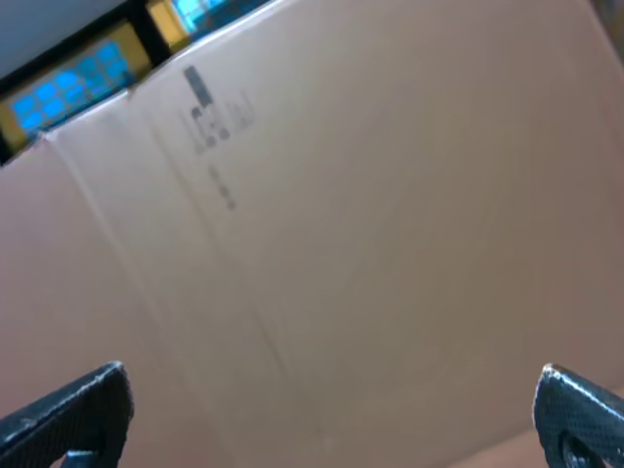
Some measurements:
> How far back from the lens is pixel x=349, y=406? (in centimetres)
Approximately 65.5 cm
> Distance from the cardboard box near x=373, y=234 to pixel x=349, y=406? (in centimetres)
Approximately 27.1 cm
> The cardboard box near x=373, y=234 — depth? (in centimetres)
Approximately 63.1 cm
> What's the z-distance of pixel x=341, y=238 from the camera? (in centimetres)
Approximately 63.7 cm
> In this picture, how far from the camera is pixel x=33, y=107? (in centimetres)
Approximately 170.7 cm
> whether pixel x=43, y=316 is farther from the viewer than pixel x=583, y=410
Return a boolean.
True
